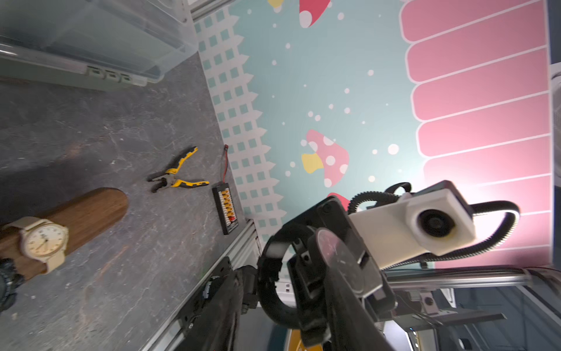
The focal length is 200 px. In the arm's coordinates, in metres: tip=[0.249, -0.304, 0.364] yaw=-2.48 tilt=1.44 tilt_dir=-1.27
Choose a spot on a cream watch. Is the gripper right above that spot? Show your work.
Cream watch: pixel (49, 251)
Spot straight below the gripper: left of the image
Offset right in the image ≈ 0.004 m
Offset up in the image ≈ 0.050 m
Image right, in the arm's axes = (cos(yaw), sin(yaw)) = (cos(-2.48), sin(-2.48)) = (-0.789, -0.614)
Image up, in the arm's axes = (-sin(yaw), cos(yaw)) = (0.614, -0.789)
Move = offset right * image right + offset up * image up = 0.004 * (-0.789, -0.614) + 0.050 * (0.614, -0.789) = (0.028, -0.042) m
Target = tip + move = (0.249, -0.304) + (0.028, -0.042) = (0.277, -0.346) m
Length of the move = sqrt(0.028^2 + (-0.042)^2) = 0.050 m
Lined up (within 0.02 m)? 0.050 >= 0.02, so no
